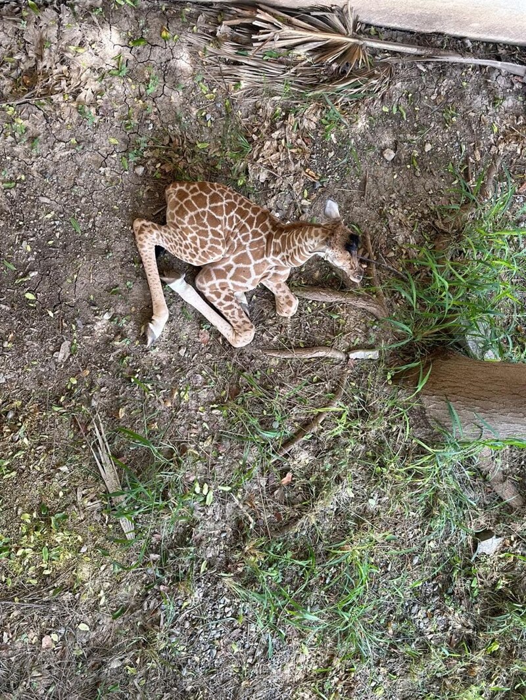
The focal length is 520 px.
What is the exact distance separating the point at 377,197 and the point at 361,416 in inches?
67.2

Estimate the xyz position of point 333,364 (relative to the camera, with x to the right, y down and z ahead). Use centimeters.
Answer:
(53, 11, 390)

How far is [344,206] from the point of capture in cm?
398

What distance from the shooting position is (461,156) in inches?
164

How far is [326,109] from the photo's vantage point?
387 cm

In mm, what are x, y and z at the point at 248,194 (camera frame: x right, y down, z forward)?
(-108, -1137, 3771)

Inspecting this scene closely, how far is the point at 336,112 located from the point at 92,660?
426cm

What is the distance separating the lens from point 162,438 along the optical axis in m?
3.65

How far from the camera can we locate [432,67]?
4.11 m

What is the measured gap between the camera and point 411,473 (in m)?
3.97

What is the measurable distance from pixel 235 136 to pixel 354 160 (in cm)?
94

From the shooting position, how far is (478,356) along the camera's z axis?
390 centimetres

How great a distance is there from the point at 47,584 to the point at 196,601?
3.34 feet

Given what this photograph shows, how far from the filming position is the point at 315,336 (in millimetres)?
3893

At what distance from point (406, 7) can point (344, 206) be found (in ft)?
4.78

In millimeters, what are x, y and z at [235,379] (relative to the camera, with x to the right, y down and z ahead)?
(-200, 219, 3777)

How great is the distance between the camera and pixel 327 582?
386 cm

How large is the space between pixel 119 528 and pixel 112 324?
1418 millimetres
